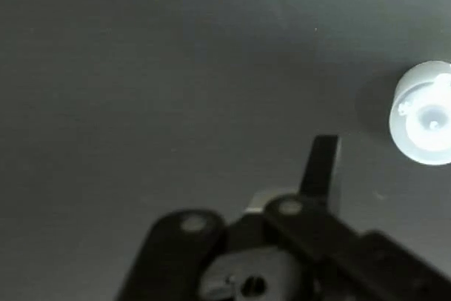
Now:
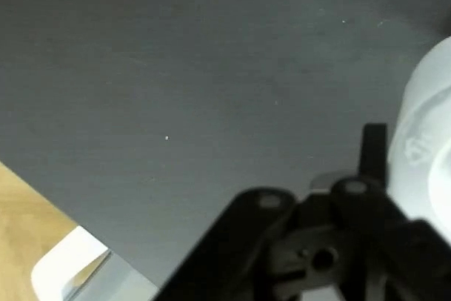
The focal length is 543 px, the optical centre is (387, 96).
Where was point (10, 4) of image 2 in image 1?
out of view
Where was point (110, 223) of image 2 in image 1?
out of view
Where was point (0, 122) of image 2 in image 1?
out of view
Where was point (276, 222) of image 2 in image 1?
on the gripper
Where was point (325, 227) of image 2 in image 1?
on the gripper
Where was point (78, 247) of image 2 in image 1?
out of view
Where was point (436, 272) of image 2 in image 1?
on the gripper
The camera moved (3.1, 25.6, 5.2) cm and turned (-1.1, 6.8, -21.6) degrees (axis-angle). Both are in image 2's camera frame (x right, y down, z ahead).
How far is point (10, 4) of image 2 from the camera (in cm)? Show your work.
Match in image 1: out of view, so can't triangulate
Estimated depth: about 43.8 cm
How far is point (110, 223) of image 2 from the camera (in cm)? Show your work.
Match in image 1: out of view, so can't triangulate
Estimated depth: about 49.5 cm
